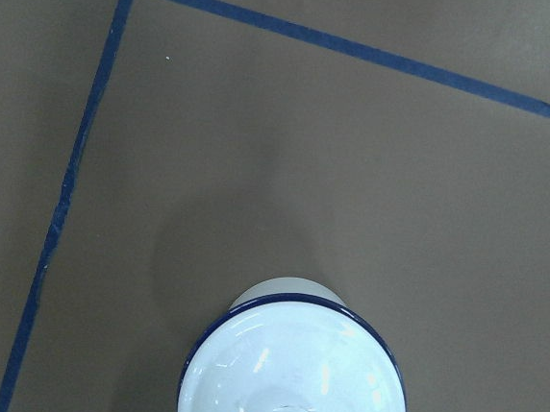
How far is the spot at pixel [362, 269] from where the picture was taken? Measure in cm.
31.1 centimeters

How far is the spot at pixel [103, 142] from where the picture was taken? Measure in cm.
31.5 centimeters

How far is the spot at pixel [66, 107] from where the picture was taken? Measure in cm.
31.6 centimeters

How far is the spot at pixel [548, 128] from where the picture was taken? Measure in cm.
30.7 centimeters

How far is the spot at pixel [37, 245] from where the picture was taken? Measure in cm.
31.5 centimeters

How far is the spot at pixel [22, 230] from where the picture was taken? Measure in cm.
31.6 centimeters

